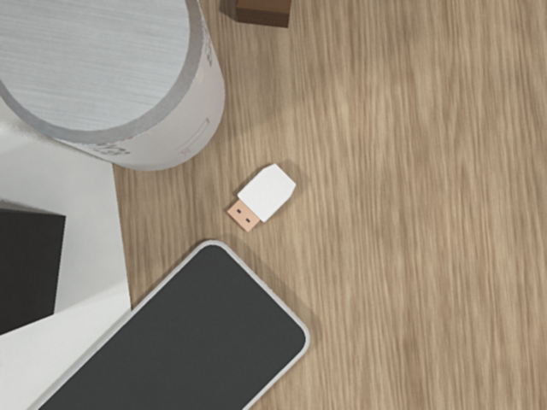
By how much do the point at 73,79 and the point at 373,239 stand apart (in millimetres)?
168

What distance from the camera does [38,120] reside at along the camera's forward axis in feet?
0.717

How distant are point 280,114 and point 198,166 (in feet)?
0.157

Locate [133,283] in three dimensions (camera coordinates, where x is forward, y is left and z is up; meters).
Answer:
(0.326, 0.068, -0.038)

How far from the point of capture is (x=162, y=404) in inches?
12.40

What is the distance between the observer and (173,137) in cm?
25.7

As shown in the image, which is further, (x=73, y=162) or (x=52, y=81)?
(x=73, y=162)

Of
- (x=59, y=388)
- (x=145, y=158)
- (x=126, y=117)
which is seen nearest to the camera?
(x=126, y=117)

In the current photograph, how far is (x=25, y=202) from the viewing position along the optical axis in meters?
0.327

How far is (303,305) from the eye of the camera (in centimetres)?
32.6

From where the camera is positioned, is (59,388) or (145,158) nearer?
(145,158)

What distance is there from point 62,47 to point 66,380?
16.9cm

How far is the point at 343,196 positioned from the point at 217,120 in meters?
0.072

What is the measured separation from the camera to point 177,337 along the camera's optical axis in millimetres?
316

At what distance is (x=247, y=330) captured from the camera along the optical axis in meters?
0.316

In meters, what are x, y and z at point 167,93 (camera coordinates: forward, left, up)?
(0.218, 0.035, 0.037)

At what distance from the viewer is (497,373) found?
0.325 metres
